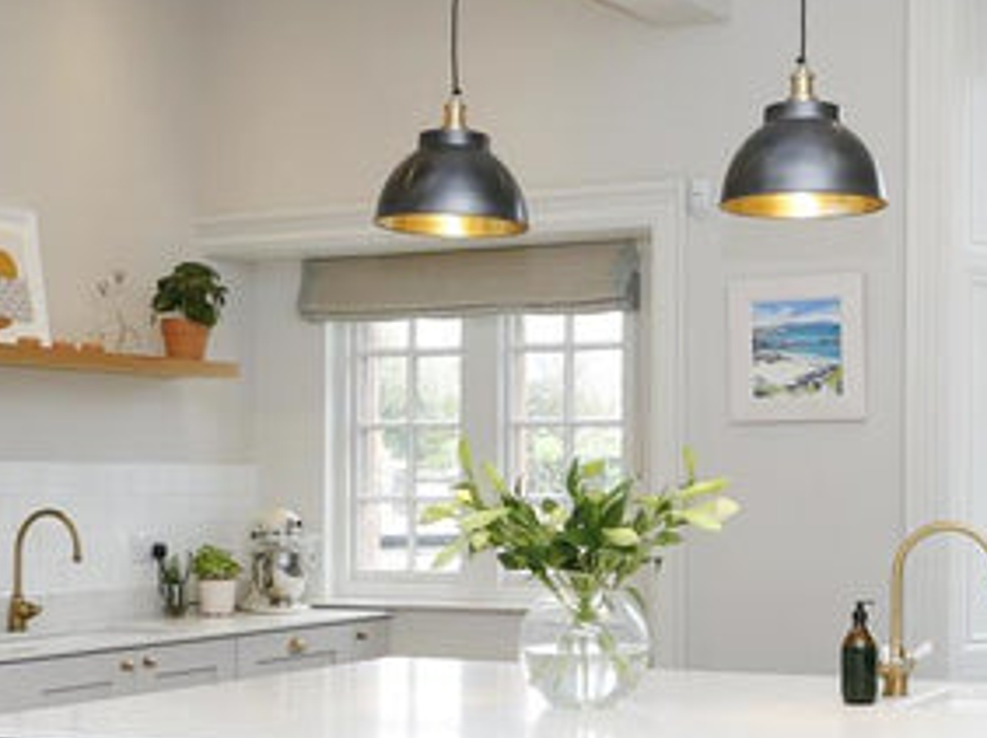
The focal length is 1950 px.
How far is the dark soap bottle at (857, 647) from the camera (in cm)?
368.4
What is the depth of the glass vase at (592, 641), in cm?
354.7
